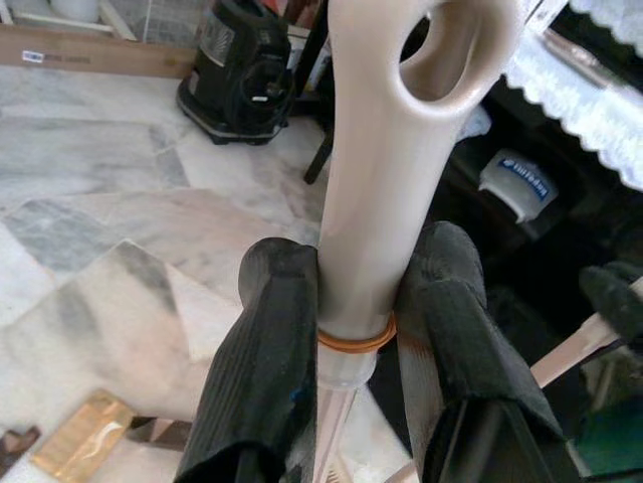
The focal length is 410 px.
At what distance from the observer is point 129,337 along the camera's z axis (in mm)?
873

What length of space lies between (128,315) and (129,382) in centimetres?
15.2

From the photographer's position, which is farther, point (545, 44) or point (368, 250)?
point (545, 44)

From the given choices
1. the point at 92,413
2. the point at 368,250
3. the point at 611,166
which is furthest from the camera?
the point at 611,166

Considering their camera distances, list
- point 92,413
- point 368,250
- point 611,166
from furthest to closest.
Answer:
1. point 611,166
2. point 92,413
3. point 368,250

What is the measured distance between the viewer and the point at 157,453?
756 mm

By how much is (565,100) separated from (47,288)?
1.236m

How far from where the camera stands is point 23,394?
2.388 ft

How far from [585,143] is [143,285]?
3.562 ft

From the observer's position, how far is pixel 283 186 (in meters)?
1.428

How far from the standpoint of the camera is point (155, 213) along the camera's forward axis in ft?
3.634

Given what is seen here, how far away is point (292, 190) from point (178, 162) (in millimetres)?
387

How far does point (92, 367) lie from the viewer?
80.7cm

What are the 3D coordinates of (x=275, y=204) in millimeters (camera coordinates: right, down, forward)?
(-158, -112, 1351)

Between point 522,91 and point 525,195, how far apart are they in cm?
26.6

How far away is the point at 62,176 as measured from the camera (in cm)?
105.4

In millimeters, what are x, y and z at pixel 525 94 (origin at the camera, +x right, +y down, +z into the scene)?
(510, -365, 1033)

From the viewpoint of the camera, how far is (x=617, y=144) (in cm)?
91.3

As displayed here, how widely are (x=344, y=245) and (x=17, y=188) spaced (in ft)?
3.811

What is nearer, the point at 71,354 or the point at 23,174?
the point at 71,354

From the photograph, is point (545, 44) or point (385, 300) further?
point (545, 44)

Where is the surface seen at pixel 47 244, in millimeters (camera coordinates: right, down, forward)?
(-623, 12, 924)

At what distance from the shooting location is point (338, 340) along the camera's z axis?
3.94 inches
